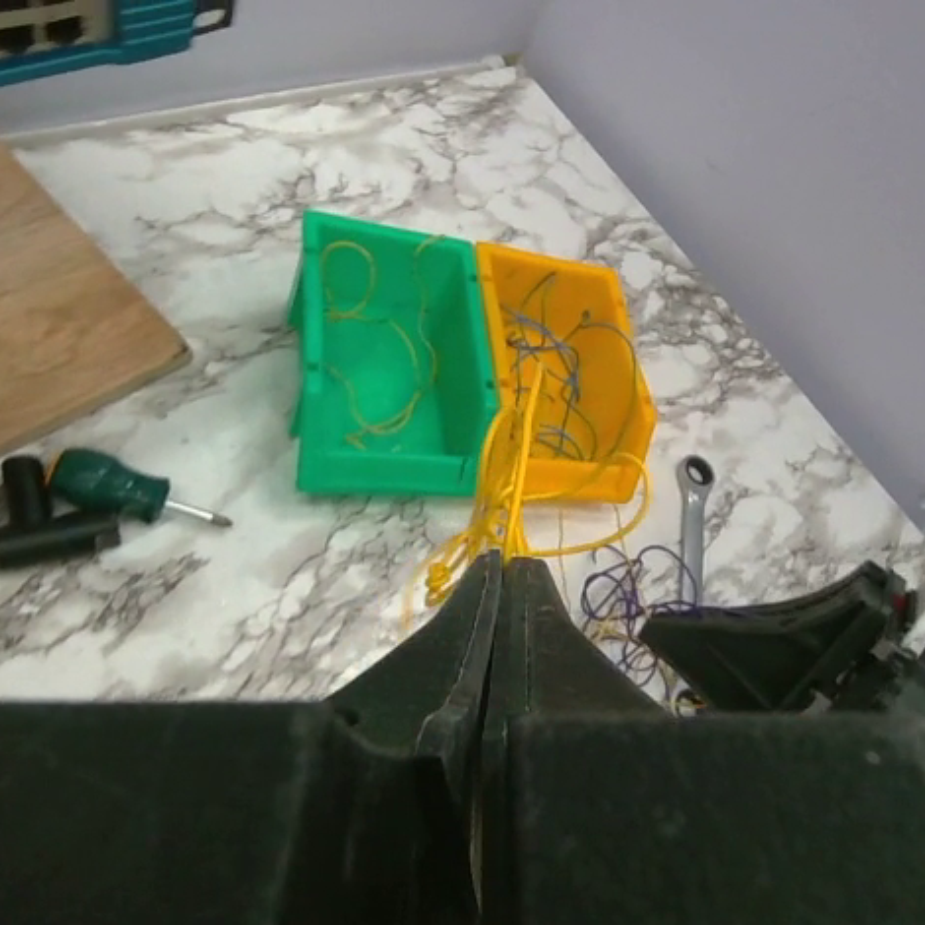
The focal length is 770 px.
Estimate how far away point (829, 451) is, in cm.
74.2
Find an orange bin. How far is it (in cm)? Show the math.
Pixel: (554, 309)
Endpoints: (544, 256), (598, 500)
Size in pixels = sqrt((598 - 544)^2 + (500 - 256)^2) = 250 px
Actual size ≈ 18.7 cm
Distance from the camera = focal length * actual size / size in pixels = 770 * 18.7 / 250 = 57.6 cm
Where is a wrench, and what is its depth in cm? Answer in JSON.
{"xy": [693, 473], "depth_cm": 64.3}
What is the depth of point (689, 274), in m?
0.778
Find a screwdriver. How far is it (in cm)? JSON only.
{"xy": [87, 477], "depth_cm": 41.8}
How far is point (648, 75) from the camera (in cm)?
76.2
